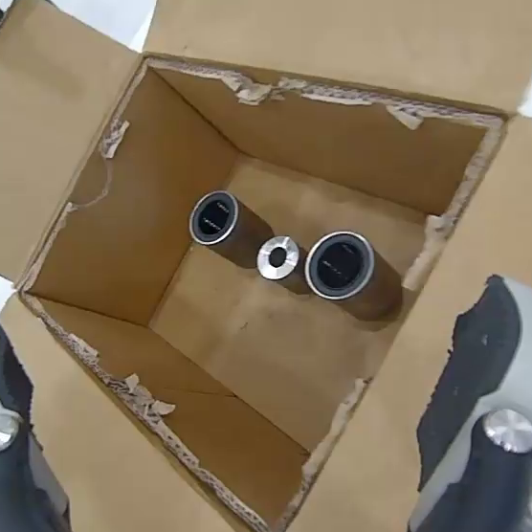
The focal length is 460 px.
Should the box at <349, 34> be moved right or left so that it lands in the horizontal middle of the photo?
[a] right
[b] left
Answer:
b
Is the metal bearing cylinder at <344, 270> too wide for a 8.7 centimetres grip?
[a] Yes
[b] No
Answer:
b
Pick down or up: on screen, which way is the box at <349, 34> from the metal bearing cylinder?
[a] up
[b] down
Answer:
a
